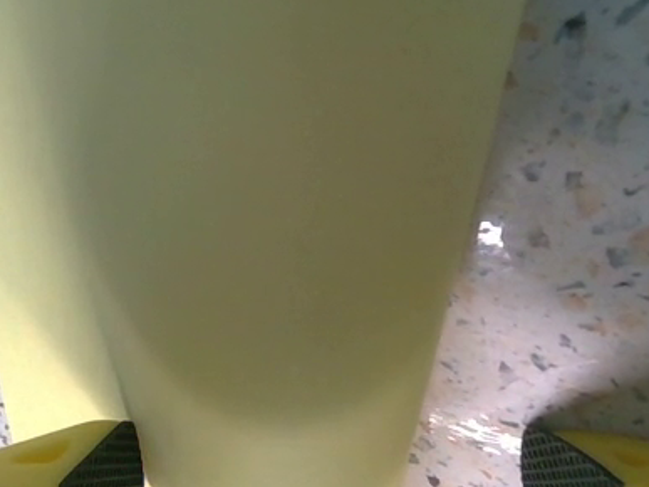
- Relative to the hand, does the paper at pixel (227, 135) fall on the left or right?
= left
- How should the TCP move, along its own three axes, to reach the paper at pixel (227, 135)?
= 0.5 inches to the left, 1.8 inches up, 0.2 inches forward
